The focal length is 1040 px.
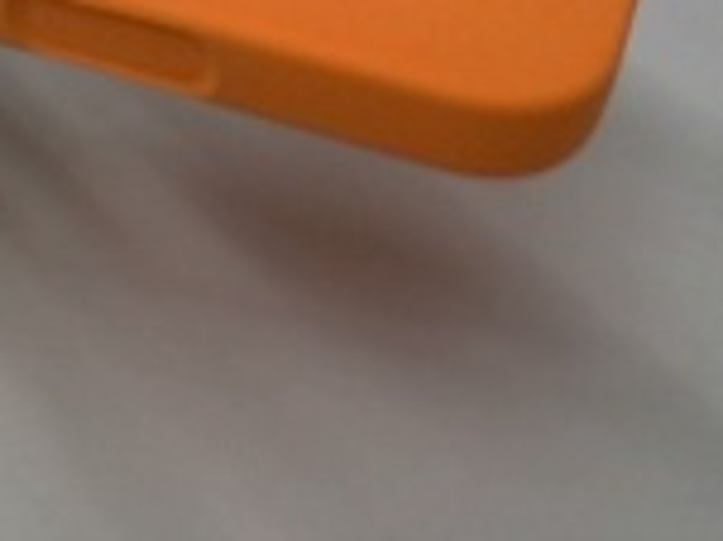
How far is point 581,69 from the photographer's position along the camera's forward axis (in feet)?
0.365

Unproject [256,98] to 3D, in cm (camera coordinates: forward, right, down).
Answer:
(11.3, -1.1, -1.8)

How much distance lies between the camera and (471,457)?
6.45 inches

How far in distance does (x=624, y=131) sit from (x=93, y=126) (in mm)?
108

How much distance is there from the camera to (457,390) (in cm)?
17.2

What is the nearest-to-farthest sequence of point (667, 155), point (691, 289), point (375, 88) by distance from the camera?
point (375, 88)
point (691, 289)
point (667, 155)

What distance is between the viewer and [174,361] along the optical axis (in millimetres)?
179

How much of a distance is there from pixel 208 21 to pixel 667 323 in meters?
0.103

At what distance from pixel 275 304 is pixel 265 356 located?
0.012 metres

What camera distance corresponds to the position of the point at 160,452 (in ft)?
0.548

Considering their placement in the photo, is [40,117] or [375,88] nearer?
[375,88]

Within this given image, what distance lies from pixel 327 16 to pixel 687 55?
13.3 cm

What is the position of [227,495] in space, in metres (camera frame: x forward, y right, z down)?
(0.161, -0.021, 0.036)

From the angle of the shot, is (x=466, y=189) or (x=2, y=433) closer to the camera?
(x=2, y=433)

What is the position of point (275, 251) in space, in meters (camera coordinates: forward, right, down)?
(0.194, -0.016, -0.003)

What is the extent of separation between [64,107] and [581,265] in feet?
0.375

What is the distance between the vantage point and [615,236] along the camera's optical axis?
19.2cm

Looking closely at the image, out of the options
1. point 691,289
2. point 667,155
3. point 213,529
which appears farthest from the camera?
point 667,155

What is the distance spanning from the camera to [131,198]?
0.206 metres

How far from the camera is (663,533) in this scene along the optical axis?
154 mm

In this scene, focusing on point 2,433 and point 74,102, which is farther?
point 74,102

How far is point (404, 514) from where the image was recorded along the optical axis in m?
0.158
